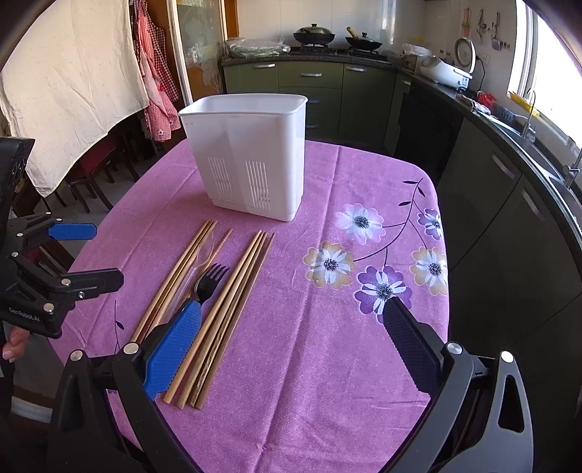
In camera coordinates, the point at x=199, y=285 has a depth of 10 in.
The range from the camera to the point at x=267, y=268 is 10 in.
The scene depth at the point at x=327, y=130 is 65 in.
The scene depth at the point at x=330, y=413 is 6 in.
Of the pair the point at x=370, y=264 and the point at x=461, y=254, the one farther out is the point at x=461, y=254.
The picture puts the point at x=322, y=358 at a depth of 8 in.
